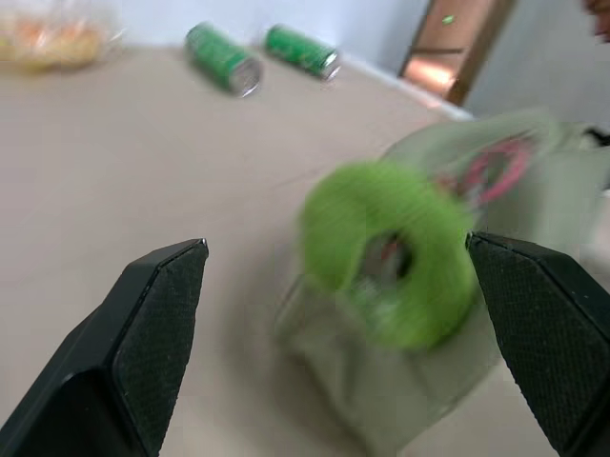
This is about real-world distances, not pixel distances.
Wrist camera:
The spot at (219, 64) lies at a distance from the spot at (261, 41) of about two hundred eighty-one millimetres.
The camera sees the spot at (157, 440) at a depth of sixty-eight millimetres.
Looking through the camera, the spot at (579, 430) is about sixty-two millimetres away.
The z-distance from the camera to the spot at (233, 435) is one hundred eighty-five millimetres.
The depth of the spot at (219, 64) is five hundred eleven millimetres.
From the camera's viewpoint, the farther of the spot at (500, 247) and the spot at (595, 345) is the spot at (500, 247).
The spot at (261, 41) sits seven hundred forty-seven millimetres from the camera.
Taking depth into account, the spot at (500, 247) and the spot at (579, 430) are thirty-nine millimetres apart.
